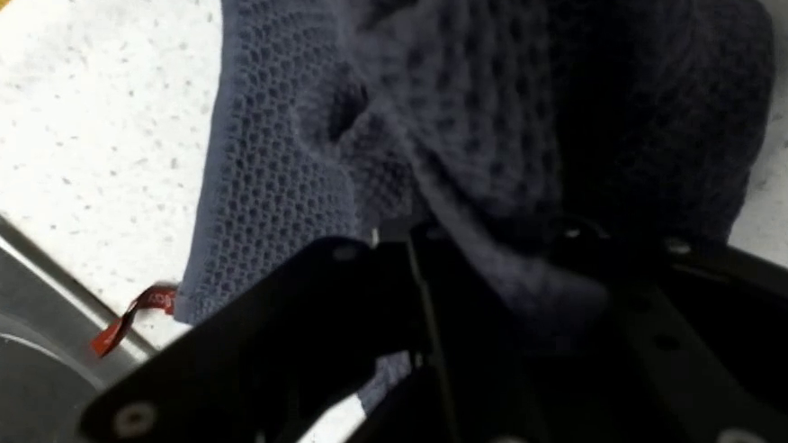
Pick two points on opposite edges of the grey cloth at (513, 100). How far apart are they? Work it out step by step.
Physical size ~ 14.6 cm
Opposite edges: (219, 84), (766, 114)
Size in pixels = sqrt((766 - 219)**2 + (114 - 84)**2) = 548 px
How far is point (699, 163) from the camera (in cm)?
15.5
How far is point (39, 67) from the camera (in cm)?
21.8
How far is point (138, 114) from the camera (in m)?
0.221
